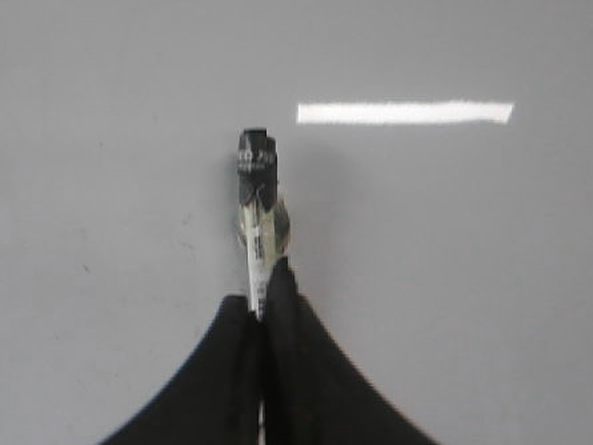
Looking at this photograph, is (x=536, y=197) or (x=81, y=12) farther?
(x=536, y=197)

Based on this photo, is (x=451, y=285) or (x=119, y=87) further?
(x=451, y=285)

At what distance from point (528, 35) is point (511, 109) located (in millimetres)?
40

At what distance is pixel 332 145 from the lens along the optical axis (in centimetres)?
35.4

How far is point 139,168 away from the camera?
1.147 feet

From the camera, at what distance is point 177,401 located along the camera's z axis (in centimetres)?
8.1

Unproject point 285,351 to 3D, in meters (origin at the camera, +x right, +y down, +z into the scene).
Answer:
(-0.002, 0.019, 0.098)

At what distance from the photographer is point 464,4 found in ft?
1.141

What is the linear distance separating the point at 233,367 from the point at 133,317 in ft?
0.932

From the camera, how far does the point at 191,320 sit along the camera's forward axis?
36.5 cm

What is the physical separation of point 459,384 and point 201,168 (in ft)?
0.620

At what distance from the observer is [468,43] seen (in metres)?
0.351

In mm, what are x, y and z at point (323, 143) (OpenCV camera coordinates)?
(14, -43, 354)

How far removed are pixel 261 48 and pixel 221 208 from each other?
0.291 ft

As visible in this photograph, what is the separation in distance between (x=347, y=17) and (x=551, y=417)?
25.2 centimetres

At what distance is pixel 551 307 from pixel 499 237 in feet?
0.163

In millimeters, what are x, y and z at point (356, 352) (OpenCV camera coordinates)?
(34, 73, 374)

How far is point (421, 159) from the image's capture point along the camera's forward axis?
359mm

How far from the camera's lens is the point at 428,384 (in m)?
0.379

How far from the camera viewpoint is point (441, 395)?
380mm

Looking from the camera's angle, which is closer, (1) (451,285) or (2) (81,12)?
(2) (81,12)
